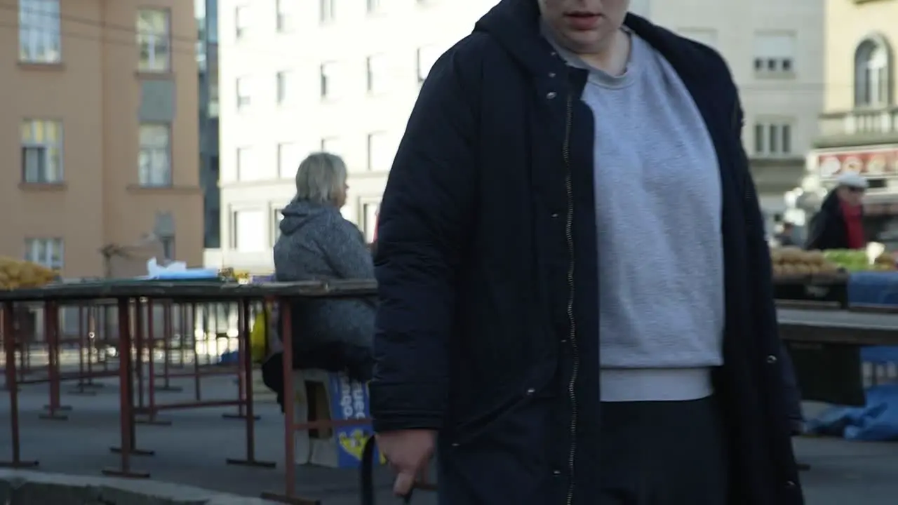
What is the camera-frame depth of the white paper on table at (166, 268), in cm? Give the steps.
Edge pixels: (146, 268), (186, 265)
Physical span parallel to the image plane ≈ 22.2 cm
Span in the image = √((186 - 146)² + (268 - 265)²) = 40 px
Focal length ≈ 1950 px
Distance from the camera = focal length × physical span / span in the image = 1950 × 22.2 / 40 = 1082.2 cm
